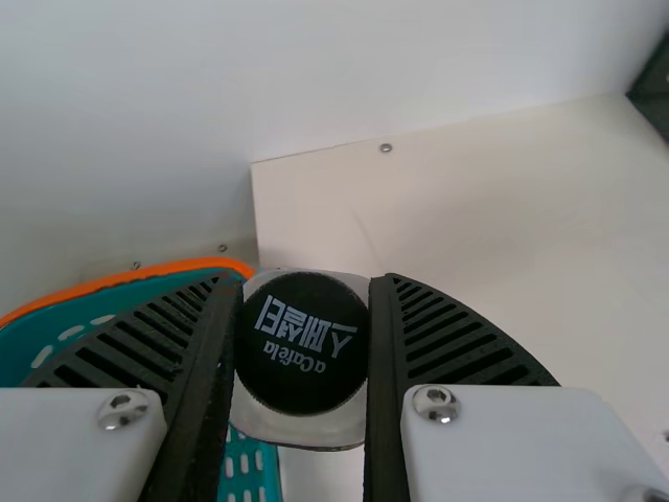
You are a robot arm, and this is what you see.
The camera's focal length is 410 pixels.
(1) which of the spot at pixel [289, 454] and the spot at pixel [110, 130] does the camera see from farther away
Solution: The spot at pixel [110, 130].
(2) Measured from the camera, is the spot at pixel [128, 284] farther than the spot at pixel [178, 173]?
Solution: No.
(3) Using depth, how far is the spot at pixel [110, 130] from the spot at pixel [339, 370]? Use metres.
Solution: 0.442 m.
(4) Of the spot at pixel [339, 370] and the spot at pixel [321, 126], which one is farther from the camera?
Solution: The spot at pixel [321, 126].
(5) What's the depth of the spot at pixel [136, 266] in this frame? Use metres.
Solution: 0.644 m.
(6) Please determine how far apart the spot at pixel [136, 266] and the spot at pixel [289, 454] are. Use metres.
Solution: 0.427 m.
